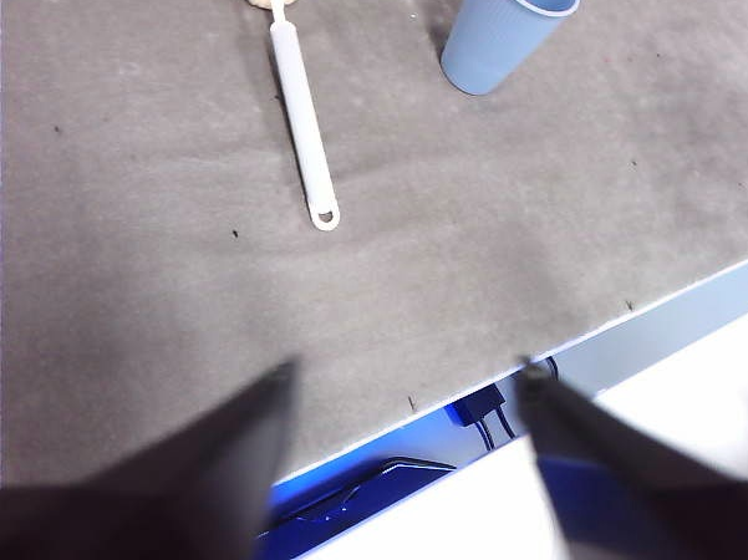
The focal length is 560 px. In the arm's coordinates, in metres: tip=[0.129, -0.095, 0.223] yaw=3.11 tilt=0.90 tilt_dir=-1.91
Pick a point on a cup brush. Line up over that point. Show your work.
Cup brush: pixel (301, 100)
Going straight down, the gripper lands at: (264, 498)
Error right in the picture ≈ -0.006 m (measured parallel to the ground, though from here the point appears right of the landing spot)
Error up in the picture ≈ 0.262 m
Picture right, in the arm's axes = (cos(yaw), sin(yaw)) = (cos(3.11), sin(3.11)) = (-1.000, 0.032)
Picture up, in the arm's axes = (-sin(yaw), cos(yaw)) = (-0.032, -1.000)
Move = error right · picture right + error up · picture up = -0.006 · (-1.000, 0.032) + 0.262 · (-0.032, -1.000) = (-0.002, -0.262) m
Target = tip + move = (0.129, -0.095) + (-0.002, -0.262) = (0.127, -0.357) m
Length of the move = √((-0.002)² + (-0.262)²) = 0.262 m
Lined up to begin with (within 0.02 m)? 0.262 ≥ 0.02, so no
